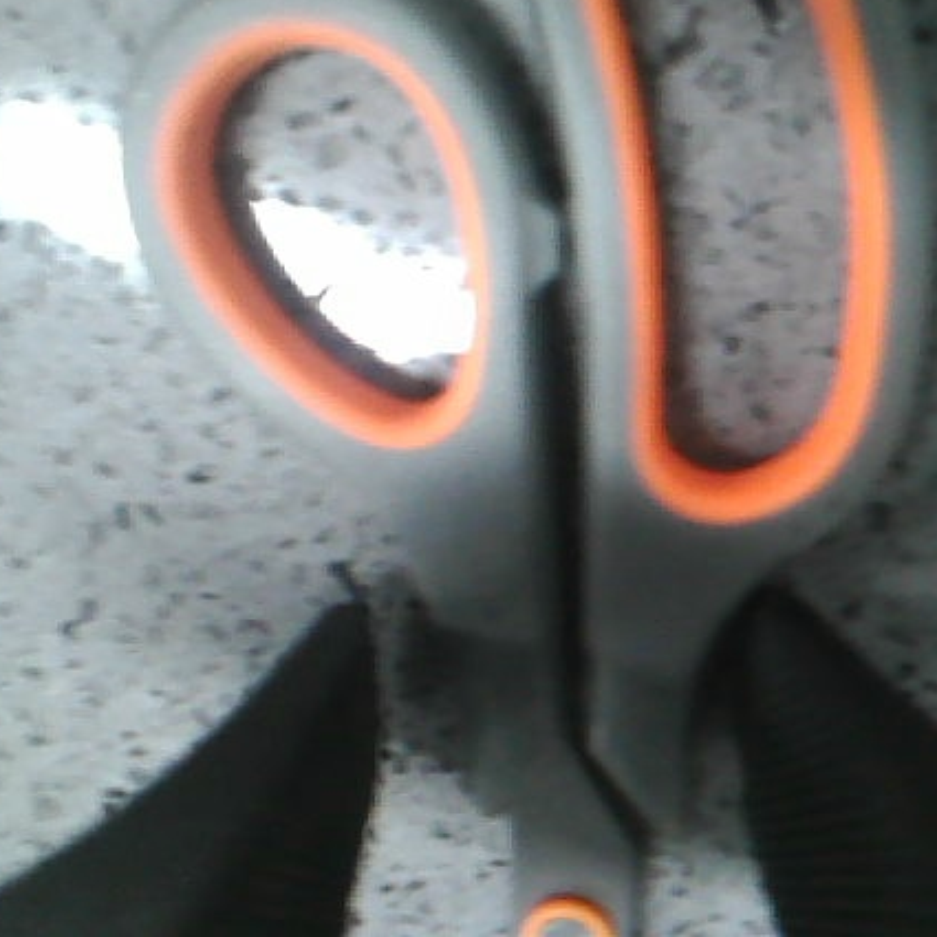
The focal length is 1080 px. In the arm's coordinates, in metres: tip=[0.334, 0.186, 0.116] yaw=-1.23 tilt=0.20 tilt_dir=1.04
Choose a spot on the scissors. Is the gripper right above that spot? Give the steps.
Scissors: pixel (589, 556)
Where the gripper would land: (581, 676)
Gap right in the picture ≈ 0.001 m
Gap up in the picture ≈ 0.014 m
Picture right, in the arm's axes = (cos(yaw), sin(yaw)) = (cos(-1.23), sin(-1.23)) = (0.334, -0.942)
Picture up, in the arm's axes = (-sin(yaw), cos(yaw)) = (0.942, 0.334)
Move = gap right × picture right + gap up × picture up = 0.001 × (0.334, -0.942) + 0.014 × (0.942, 0.334) = (0.014, 0.004) m
New position = tip + move = (0.334, 0.186) + (0.014, 0.004) = (0.348, 0.190) m
Length of the move = √(0.014² + 0.004²) = 0.015 m
Lined up (within 0.02 m)? 0.015 < 0.02, so yes
